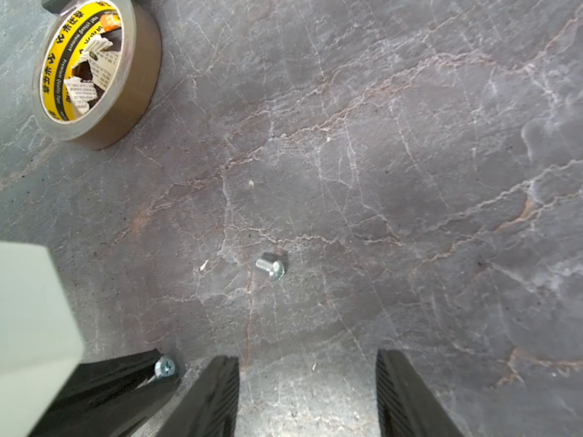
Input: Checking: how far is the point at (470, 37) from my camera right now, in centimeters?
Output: 12.8 centimeters
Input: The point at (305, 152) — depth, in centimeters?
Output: 15.5 centimeters
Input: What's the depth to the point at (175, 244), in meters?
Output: 0.183 meters
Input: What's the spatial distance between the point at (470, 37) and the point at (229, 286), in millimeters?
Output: 154 millimeters
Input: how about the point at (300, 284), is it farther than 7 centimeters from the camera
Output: yes
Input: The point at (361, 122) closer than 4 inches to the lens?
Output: no
